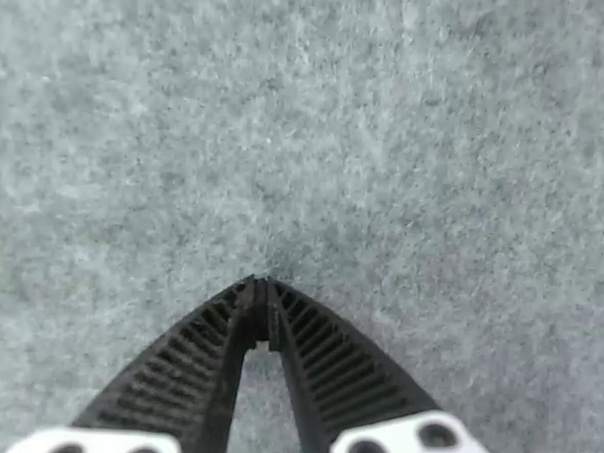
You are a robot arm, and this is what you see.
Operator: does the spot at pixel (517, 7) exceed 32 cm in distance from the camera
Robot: No.
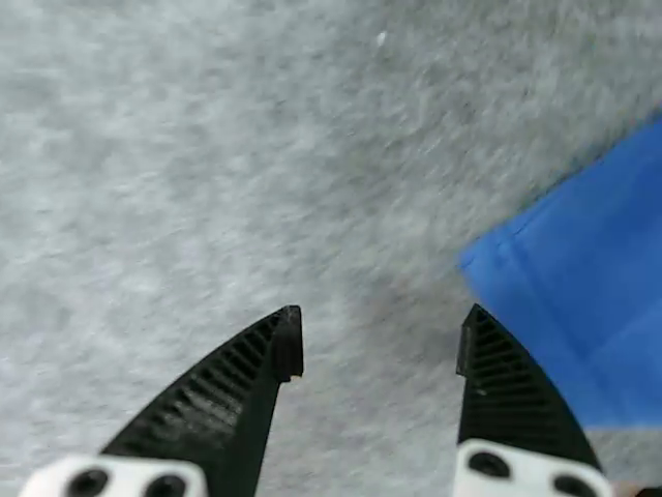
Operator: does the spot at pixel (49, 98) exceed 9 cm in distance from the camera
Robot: Yes.
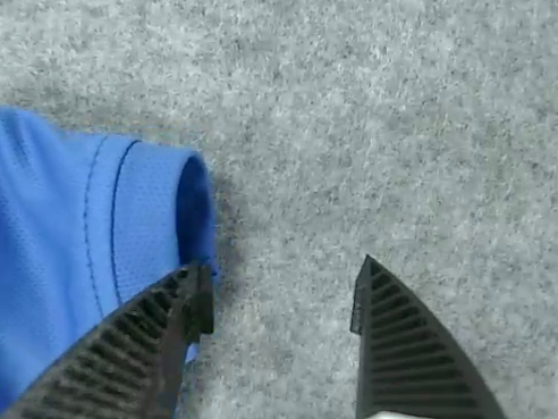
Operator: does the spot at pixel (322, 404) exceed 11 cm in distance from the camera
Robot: Yes.
